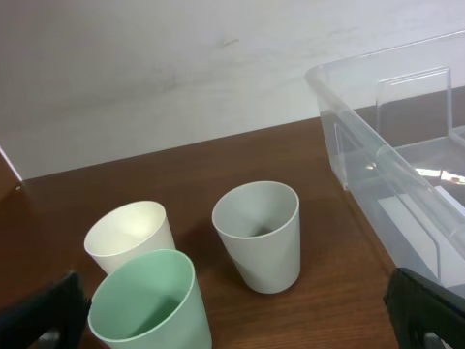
Operator: For alignment with the green cup at (147, 314), would you move the gripper left or right?
Robot: Going by the photo, left.
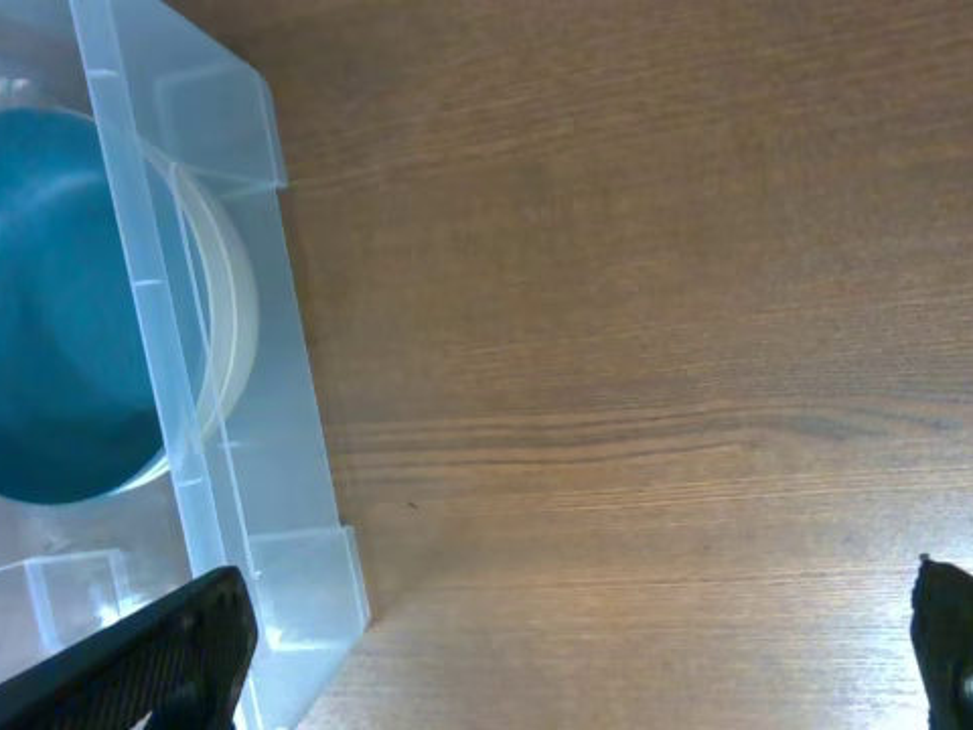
Operator: For alignment with the round blue bowl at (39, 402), would you move the gripper left or right?
Robot: Going by the photo, left.
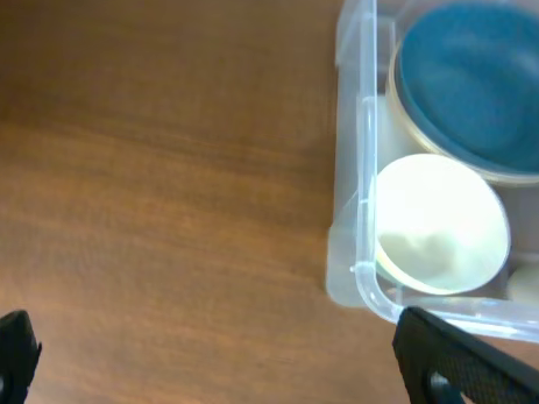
Operator: For alignment with the white cup at (442, 222), would you move the gripper left or right?
Robot: Going by the photo, right.
